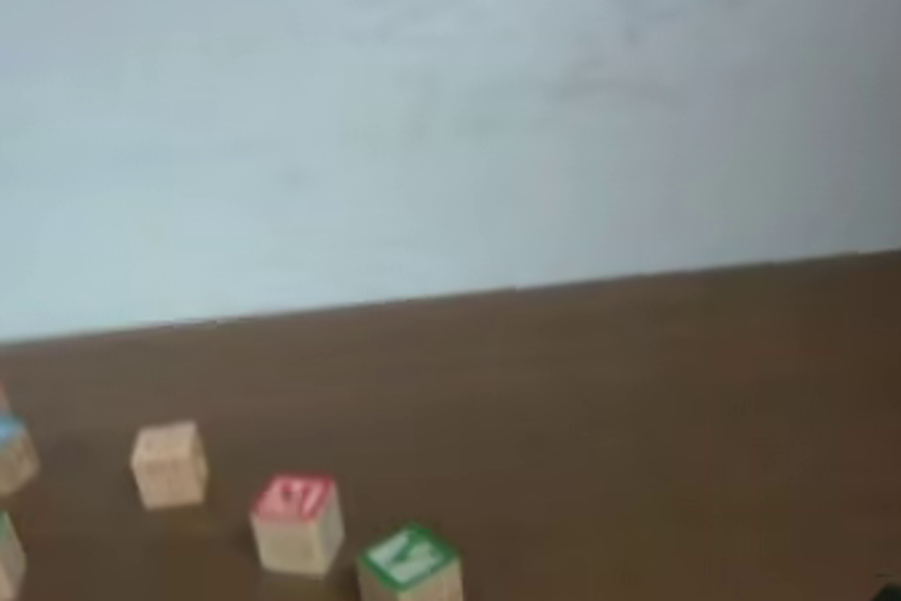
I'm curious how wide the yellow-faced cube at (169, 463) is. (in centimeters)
3.5 centimeters.
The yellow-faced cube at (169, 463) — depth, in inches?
17.1 inches.
